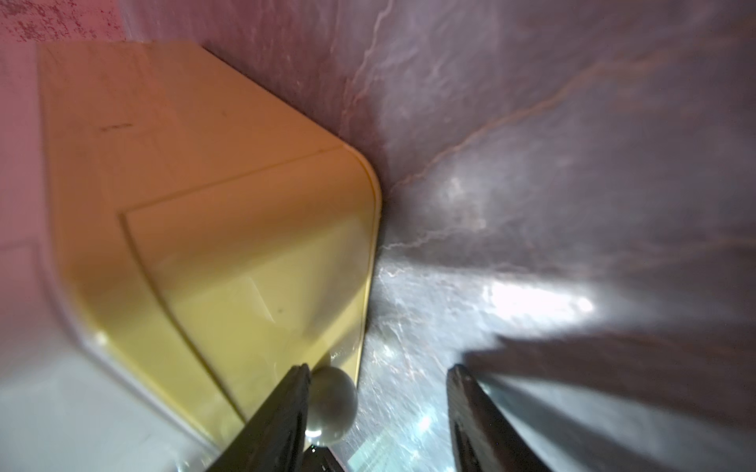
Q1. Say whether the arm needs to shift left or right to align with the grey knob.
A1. Left

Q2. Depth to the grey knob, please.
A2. About 0.111 m

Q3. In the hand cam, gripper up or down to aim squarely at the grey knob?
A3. Down

